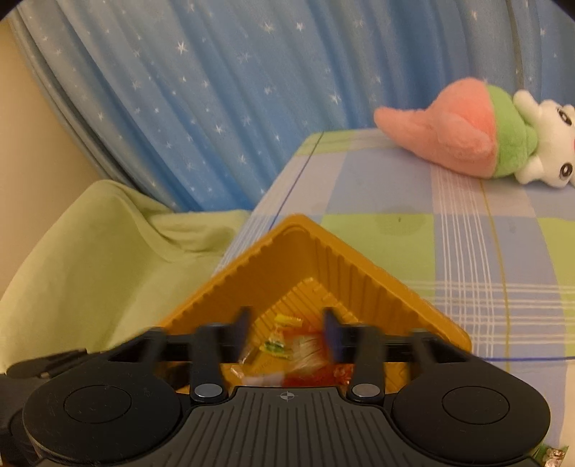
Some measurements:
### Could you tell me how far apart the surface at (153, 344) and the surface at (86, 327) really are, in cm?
about 108.3cm

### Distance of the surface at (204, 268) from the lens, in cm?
about 94.5cm

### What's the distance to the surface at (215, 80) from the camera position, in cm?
about 57.0cm

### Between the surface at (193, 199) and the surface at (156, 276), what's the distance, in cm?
about 35.6cm

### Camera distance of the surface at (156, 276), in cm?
about 103.1cm

